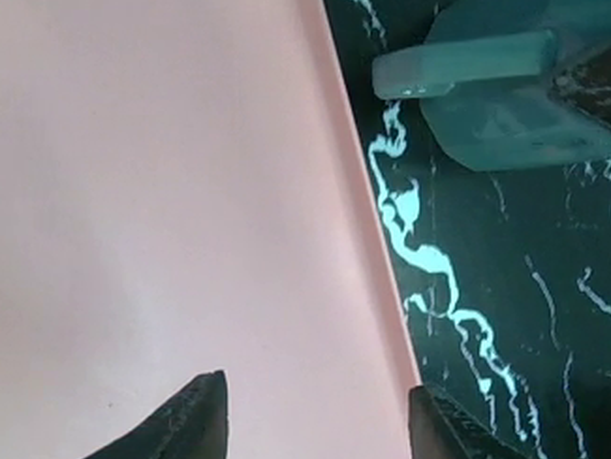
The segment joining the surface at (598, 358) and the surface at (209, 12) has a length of 266 mm.
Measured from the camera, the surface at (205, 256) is 289 mm away.
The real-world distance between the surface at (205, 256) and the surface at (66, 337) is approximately 60 mm.
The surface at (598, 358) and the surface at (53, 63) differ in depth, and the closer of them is the surface at (53, 63).
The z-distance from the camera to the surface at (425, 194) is 339 mm.
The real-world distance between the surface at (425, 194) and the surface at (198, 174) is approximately 109 mm.
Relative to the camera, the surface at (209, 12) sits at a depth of 293 mm.
